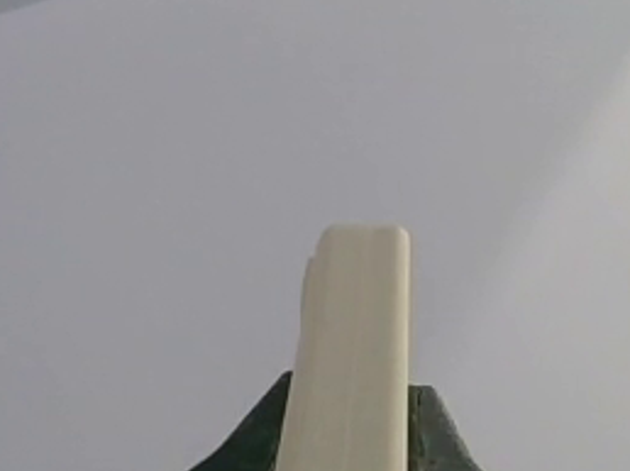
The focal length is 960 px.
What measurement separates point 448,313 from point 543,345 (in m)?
0.104

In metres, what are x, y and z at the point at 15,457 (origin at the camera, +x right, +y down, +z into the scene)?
(-0.255, 0.191, 0.833)

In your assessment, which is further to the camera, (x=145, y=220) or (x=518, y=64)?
(x=518, y=64)

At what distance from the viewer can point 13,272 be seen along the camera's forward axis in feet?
2.880

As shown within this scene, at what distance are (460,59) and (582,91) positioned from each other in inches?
5.47

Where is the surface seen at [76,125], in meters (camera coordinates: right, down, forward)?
(-0.220, -0.101, 0.923)

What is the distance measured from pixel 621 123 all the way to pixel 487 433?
1.212 ft

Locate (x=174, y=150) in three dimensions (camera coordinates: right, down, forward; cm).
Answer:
(-13.1, -8.0, 92.9)

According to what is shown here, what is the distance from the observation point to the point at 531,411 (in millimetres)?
925

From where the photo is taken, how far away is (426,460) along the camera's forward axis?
0.105 m

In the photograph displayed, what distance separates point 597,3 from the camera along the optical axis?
1.047 meters

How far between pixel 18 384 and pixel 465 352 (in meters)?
0.411

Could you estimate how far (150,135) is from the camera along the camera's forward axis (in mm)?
930

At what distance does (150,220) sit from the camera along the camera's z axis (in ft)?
2.978

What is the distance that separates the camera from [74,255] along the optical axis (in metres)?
0.889

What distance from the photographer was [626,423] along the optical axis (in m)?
0.940

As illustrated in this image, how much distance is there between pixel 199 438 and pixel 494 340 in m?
0.300

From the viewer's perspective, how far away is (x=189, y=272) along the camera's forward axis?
2.950 ft

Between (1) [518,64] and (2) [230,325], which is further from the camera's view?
(1) [518,64]

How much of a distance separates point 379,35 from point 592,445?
0.467m
